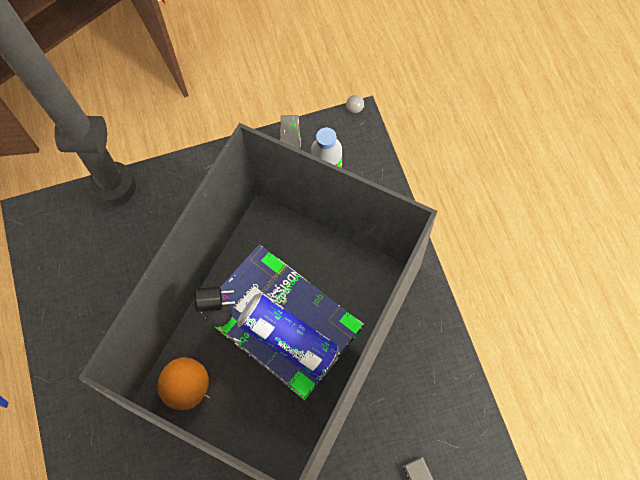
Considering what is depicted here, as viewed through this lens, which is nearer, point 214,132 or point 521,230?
point 521,230

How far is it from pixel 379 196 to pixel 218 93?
135.9 cm

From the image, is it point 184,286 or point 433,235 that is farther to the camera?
point 433,235

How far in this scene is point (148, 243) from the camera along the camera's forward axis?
1213 millimetres

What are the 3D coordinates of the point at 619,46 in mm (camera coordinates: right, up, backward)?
(920, 594, -2301)

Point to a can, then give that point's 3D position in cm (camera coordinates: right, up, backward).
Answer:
(288, 336), at (-4.1, -12.5, -97.1)

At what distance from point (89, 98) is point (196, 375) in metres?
1.450

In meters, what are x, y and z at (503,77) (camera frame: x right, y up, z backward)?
(0.555, 0.492, -2.266)

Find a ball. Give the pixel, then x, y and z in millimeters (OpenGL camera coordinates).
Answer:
(219, 316), at (-137, -104, -1019)

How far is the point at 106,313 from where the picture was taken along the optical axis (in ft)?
3.839

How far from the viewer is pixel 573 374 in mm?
1927

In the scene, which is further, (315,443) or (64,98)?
(315,443)

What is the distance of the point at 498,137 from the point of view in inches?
86.21

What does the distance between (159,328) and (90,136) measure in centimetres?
29.1

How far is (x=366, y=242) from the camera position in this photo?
46.82 inches

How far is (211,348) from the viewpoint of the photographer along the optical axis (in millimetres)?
1143

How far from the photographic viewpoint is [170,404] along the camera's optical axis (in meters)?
1.061

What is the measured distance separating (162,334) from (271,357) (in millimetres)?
184

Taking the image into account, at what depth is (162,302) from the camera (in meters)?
1.051
